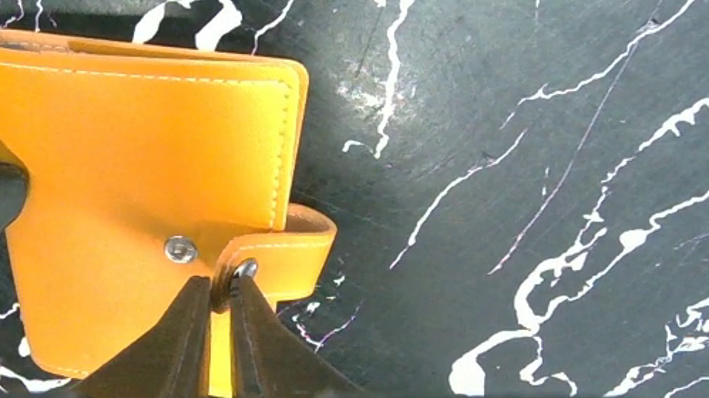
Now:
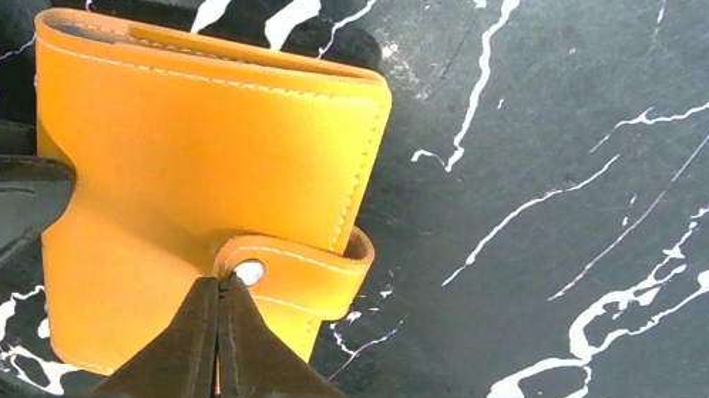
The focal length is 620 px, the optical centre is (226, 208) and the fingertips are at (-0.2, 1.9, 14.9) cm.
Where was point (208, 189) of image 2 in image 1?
[150, 180]
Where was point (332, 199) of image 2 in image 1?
[261, 180]
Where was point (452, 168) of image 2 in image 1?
[380, 155]
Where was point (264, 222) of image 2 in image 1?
[204, 208]
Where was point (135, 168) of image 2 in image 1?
[81, 166]
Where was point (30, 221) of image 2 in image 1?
out of view
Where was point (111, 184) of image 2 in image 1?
[62, 183]
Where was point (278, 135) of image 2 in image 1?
[203, 122]
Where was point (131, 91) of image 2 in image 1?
[69, 94]
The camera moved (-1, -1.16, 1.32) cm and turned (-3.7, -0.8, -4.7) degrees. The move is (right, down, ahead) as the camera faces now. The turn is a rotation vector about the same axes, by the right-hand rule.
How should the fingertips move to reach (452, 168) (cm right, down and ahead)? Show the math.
Match in image 1: (380, 155)
Lens distortion: small
With the camera's turn undone = (380, 155) rotated by (3.7, 0.8, 4.7) degrees = (396, 128)
Disparity in x = 396 - 452 = -56 px
Pixels from centre = 396 - 226 = 170 px
Depth = (focal length * move right - pixels from centre * move ahead) / disparity = (620 * (-1) - 170 * 1.32) / (-56) = (-620 - 224.4) / (-56) = -844.4 / (-56) = 15.1 cm
Right of the camera = (x - centre x) * depth / focal length = (452 - 226) * 15.1 / 620 = 5.5 cm
Down from the camera = (y - centre y) * depth / focal length = (168 - 208) * 15.1 / 620 = -1.0 cm
Offset = (right, down, depth) - fingertips = (5.5, -1.0, 15.1) - (-0.2, 1.9, 14.9) = (5.7, -2.9, 0.2) cm
Between the fingers? no
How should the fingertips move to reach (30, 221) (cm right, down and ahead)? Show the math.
Match in image 1: out of view, so can't triangulate
Depth ~ 13.9 cm
Right of the camera = (x - centre x) * depth / focal length = (30 - 226) * 13.9 / 620 = -4.4 cm
Down from the camera = (y - centre y) * depth / focal length = (221 - 208) * 13.9 / 620 = 0.3 cm
Offset = (right, down, depth) - fingertips = (-4.4, 0.3, 13.9) - (-0.2, 1.9, 14.9) = (-4.2, -1.6, -1.0) cm
Between the fingers? maybe
